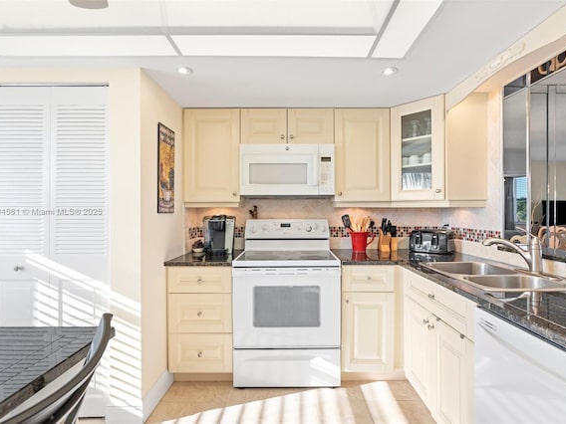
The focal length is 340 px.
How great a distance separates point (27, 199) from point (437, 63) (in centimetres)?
259

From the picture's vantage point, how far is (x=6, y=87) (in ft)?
7.00

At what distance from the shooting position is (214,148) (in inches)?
113

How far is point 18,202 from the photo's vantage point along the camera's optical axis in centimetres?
212

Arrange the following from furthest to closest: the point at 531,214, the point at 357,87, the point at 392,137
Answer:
the point at 392,137 → the point at 357,87 → the point at 531,214

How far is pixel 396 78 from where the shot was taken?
2.23m

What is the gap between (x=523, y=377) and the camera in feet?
3.65

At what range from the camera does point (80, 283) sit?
211cm

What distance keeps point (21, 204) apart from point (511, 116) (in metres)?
3.14

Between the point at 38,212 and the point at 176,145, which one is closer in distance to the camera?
the point at 38,212

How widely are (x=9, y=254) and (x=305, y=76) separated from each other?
2121mm

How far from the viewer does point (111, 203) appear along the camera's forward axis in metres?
2.09

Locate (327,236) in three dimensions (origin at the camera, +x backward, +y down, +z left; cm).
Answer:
(-302, 22, -39)

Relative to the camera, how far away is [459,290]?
1555 millimetres

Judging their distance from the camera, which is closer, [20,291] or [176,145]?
[20,291]

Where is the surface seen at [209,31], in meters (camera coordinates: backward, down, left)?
(-1.70, -0.89, 0.36)

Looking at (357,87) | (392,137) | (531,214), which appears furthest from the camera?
(392,137)

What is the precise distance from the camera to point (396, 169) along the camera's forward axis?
281 cm

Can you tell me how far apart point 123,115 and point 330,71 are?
1294mm

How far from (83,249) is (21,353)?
4.11ft

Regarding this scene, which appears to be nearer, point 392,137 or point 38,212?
point 38,212

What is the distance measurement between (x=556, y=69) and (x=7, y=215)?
323 centimetres

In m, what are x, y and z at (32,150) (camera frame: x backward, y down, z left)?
(-2.12, -0.37, 1.52)
